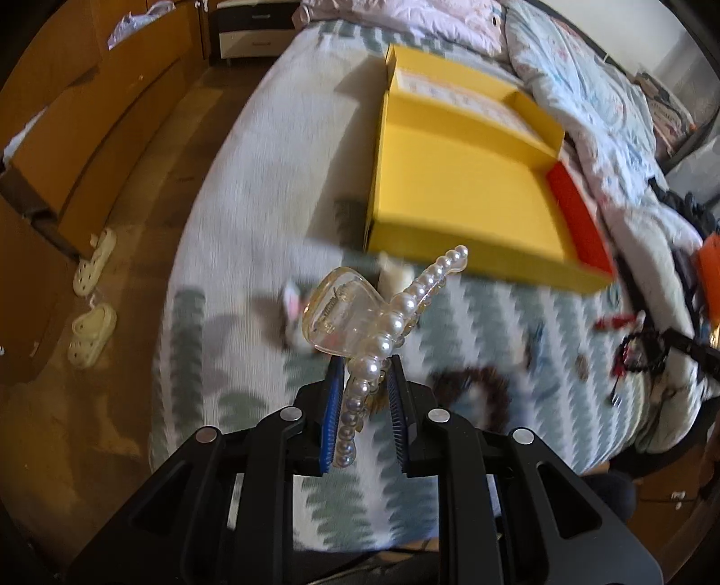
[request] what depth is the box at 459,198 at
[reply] About 31.9 centimeters from the camera.
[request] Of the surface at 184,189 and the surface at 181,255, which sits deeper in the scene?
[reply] The surface at 184,189, by depth.
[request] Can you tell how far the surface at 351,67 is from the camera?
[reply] Its depth is about 41.0 centimeters.
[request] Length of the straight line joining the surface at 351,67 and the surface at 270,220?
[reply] About 39.7 centimeters.
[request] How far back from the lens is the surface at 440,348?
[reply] Its depth is about 25.9 centimeters.
